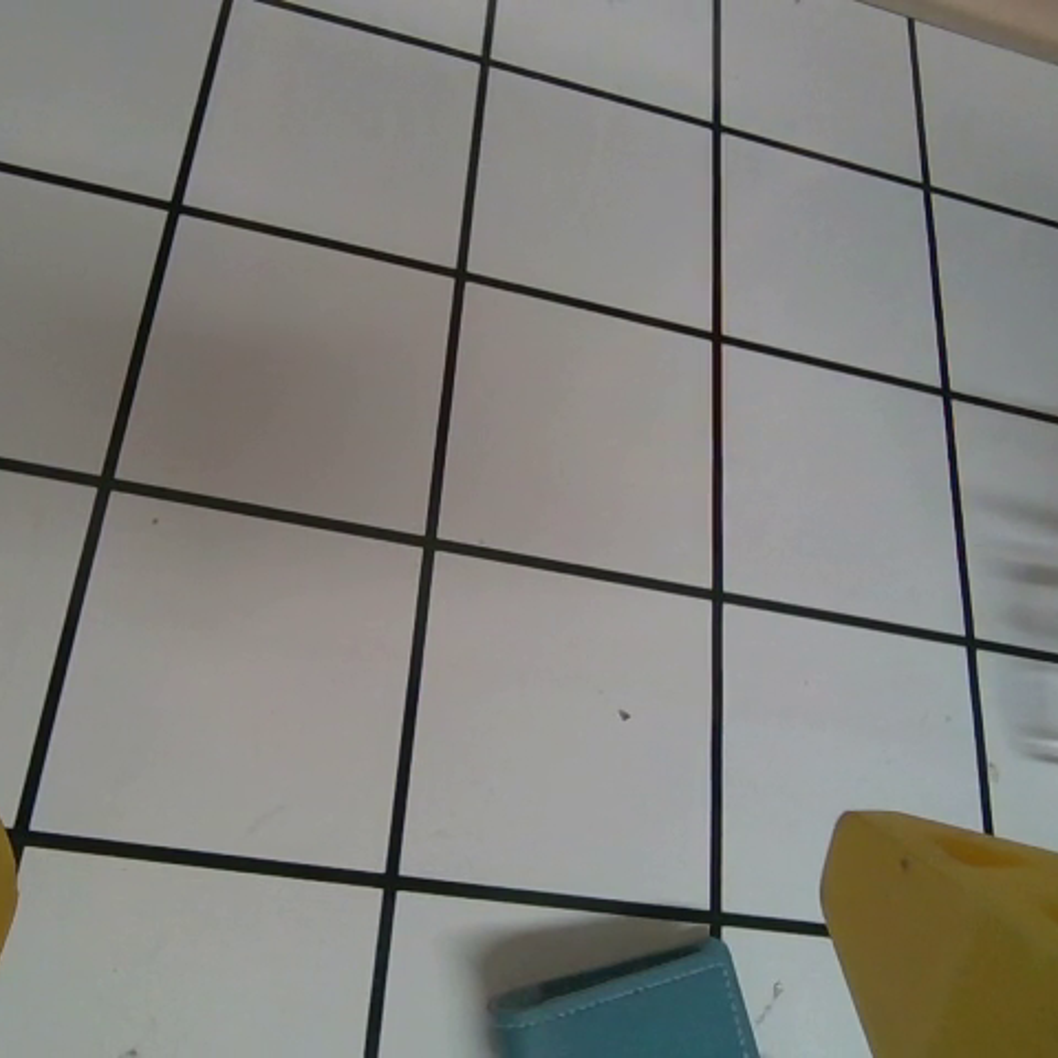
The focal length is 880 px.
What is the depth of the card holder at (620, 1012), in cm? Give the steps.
Actual size ≈ 6.8 cm
Edge pixels: (497, 997), (741, 997)
Size in pixels = 741 - 497 = 244 px
Depth = focal length × actual size / size in pixels = 880 × 6.8 / 244 = 24.5 cm
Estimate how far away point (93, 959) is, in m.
0.222
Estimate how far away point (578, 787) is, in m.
0.262
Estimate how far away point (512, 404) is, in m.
0.297
